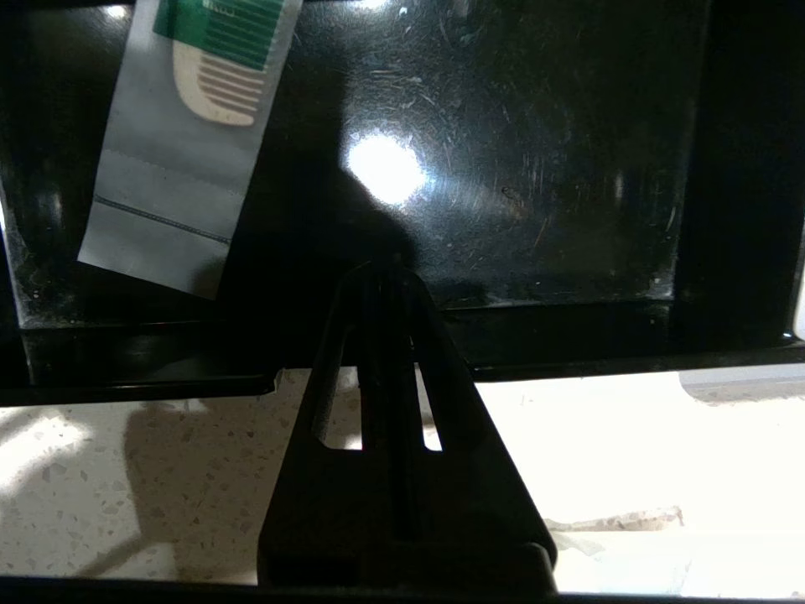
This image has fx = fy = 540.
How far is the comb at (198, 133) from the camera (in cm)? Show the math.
Actual size: about 4.3 cm
Edge pixels: (110, 107), (259, 151)
Size in pixels = sqrt((259 - 110)^2 + (151 - 107)^2) = 155 px
Depth = focal length * actual size / size in pixels = 540 * 4.3 / 155 = 15.0 cm
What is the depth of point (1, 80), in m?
0.150
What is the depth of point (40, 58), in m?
0.148
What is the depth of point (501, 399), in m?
0.187
